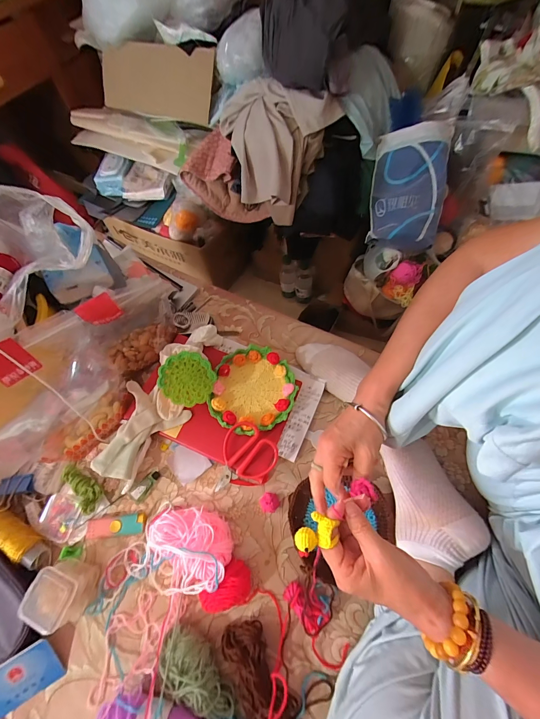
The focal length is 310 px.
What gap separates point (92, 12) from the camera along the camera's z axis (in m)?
0.824

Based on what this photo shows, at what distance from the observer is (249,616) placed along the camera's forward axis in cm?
39.8

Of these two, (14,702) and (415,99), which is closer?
(14,702)

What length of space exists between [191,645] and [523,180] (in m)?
1.152

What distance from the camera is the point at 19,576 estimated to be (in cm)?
40.3

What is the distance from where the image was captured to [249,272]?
131.0cm

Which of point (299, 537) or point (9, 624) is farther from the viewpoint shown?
point (9, 624)

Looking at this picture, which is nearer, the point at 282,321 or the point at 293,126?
the point at 282,321

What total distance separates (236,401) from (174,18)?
3.330 feet

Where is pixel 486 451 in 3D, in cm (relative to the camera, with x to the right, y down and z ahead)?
(15.4, 6.5, 21.8)

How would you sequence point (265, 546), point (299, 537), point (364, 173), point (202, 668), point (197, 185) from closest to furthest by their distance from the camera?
point (299, 537), point (202, 668), point (265, 546), point (364, 173), point (197, 185)

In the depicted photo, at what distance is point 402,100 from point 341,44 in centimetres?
23.3

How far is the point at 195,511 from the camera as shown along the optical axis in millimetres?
429

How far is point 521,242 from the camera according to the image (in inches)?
11.95

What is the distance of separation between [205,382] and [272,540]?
24.7 cm

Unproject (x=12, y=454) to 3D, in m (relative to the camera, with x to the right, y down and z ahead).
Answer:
(-0.401, 0.147, 0.476)

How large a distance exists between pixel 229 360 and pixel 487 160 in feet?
2.556

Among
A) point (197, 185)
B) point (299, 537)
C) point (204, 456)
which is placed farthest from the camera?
point (197, 185)

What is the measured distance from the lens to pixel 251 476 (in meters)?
0.460

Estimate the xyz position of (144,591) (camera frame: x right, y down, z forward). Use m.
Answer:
(-0.169, 0.311, 0.411)

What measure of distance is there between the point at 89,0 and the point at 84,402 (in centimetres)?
108.4

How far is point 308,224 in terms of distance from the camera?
830mm

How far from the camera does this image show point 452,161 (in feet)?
2.488
